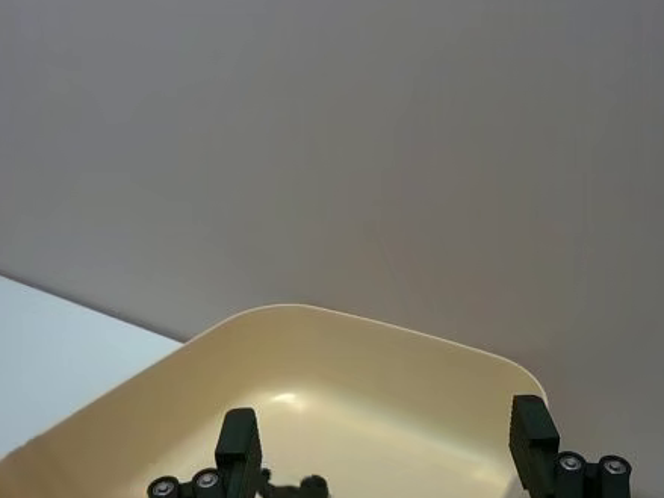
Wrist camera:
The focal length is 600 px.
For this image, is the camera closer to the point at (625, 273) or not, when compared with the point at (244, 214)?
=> yes
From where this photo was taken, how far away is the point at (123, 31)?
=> ~45.7cm
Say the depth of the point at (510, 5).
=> ~28.5cm
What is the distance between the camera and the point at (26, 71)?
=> ~55.7cm
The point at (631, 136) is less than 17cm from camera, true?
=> no
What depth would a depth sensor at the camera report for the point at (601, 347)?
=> ~32.5cm
